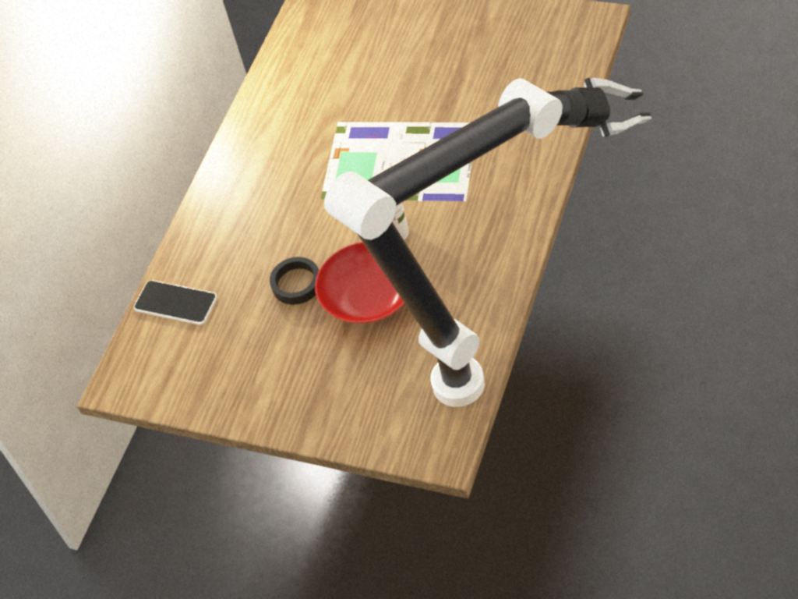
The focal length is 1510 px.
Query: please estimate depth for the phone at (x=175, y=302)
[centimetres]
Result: 294 cm
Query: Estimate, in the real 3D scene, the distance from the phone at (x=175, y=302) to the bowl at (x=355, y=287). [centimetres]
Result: 36 cm
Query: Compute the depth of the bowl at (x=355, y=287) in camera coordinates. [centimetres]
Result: 290 cm
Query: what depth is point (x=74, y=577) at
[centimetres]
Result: 341 cm
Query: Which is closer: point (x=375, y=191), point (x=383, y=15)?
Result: point (x=375, y=191)
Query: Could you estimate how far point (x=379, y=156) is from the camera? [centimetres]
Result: 309 cm
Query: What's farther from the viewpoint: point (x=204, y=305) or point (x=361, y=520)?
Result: point (x=361, y=520)
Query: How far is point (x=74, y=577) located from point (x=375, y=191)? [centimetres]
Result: 162 cm
